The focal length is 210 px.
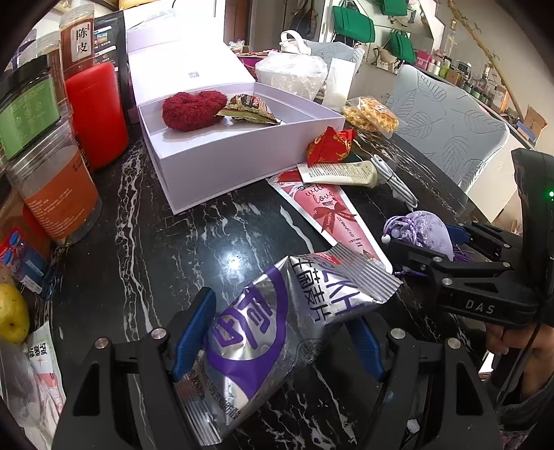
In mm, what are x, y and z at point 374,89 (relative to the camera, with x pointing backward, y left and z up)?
(-1729, -1067, 1577)

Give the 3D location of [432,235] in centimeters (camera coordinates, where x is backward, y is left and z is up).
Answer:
(-14.4, -13.3, -0.1)

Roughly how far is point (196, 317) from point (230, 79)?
39.4 cm

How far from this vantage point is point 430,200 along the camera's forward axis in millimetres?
238

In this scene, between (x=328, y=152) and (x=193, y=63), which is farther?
(x=193, y=63)

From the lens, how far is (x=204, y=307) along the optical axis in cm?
9.4

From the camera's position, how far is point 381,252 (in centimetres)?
16.0

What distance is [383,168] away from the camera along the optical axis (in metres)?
0.205

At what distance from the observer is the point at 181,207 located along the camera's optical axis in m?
0.181

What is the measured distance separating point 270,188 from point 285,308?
0.468 feet

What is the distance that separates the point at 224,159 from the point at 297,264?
0.124 meters

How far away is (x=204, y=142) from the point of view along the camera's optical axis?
262mm

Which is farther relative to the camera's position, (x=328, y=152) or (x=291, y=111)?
(x=291, y=111)

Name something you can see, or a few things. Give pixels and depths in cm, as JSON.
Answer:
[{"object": "red plush heart", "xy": [194, 110], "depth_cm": 24.9}, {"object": "open white box", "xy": [221, 155], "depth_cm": 17.0}, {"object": "silver-and-purple snack bag", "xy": [277, 332], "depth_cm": 8.7}, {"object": "wrapped snack", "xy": [250, 108], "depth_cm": 27.2}]

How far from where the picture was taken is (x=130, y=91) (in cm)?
26.8

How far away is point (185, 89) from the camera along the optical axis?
0.887ft

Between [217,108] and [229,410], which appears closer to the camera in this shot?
[229,410]
